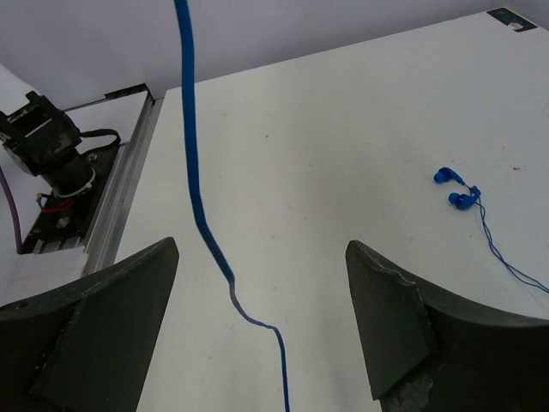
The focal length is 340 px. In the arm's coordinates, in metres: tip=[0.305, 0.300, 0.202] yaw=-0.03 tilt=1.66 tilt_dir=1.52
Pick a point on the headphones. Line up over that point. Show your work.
Headphones: at (461, 202)
Spot straight below the gripper: (305, 383)
Offset right in the image ≈ 0.179 m
Offset up in the image ≈ 0.162 m
Image right, in the arm's axes = (cos(yaw), sin(yaw)) = (cos(-0.03), sin(-0.03)) = (1.000, -0.030)
Image up, in the arm's axes = (-sin(yaw), cos(yaw)) = (0.030, 1.000)
Move = offset right * image right + offset up * image up = 0.179 * (1.000, -0.030) + 0.162 * (0.030, 1.000) = (0.184, 0.157) m
Goal = tip + move = (0.305, 0.300) + (0.184, 0.157) = (0.489, 0.457) m
Length of the move = sqrt(0.184^2 + 0.157^2) = 0.242 m
Lined up before moving (within 0.02 m)? 0.242 >= 0.02, so no
